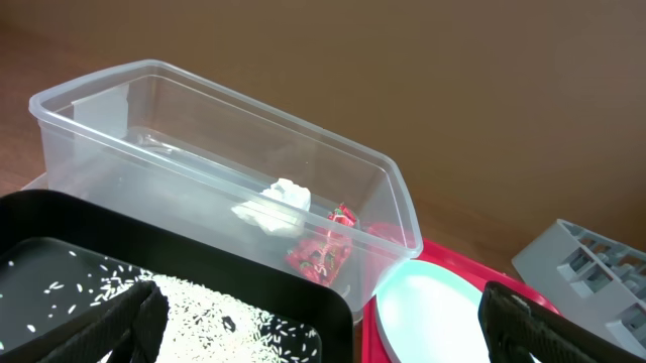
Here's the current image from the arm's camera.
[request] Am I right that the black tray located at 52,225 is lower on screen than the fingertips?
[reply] no
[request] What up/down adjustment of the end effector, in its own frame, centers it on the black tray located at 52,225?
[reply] down: 7.0cm
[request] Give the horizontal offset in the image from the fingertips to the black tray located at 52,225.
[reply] left: 21.2cm
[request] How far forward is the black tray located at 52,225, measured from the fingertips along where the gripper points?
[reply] 14.2cm
